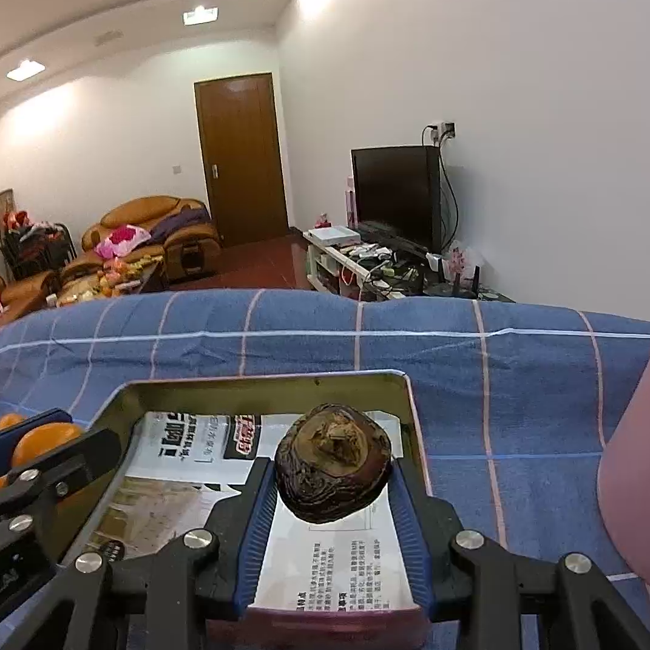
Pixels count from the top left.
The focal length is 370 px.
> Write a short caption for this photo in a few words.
Gripper holding a dark, wrinkled item
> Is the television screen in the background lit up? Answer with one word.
No
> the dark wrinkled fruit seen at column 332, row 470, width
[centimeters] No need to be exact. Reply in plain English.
Around 4 cm across.
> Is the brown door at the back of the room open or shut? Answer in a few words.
It is shut.
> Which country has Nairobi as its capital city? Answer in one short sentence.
Nairobi is the capital of Kenya.
